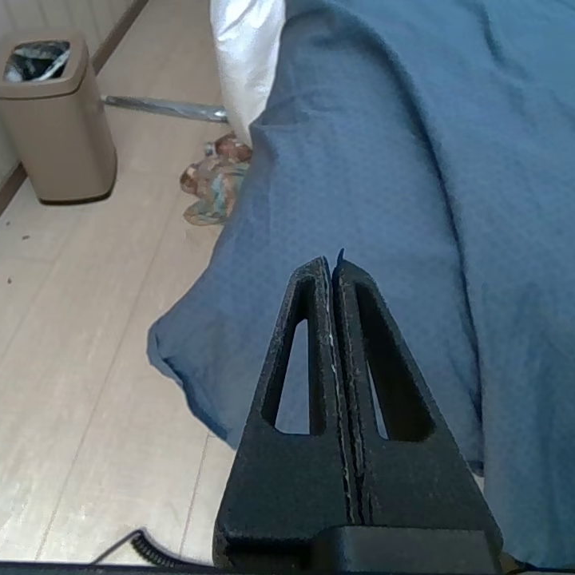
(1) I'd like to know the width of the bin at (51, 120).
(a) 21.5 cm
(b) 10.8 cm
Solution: a
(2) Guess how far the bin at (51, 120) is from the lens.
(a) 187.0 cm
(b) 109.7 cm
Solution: b
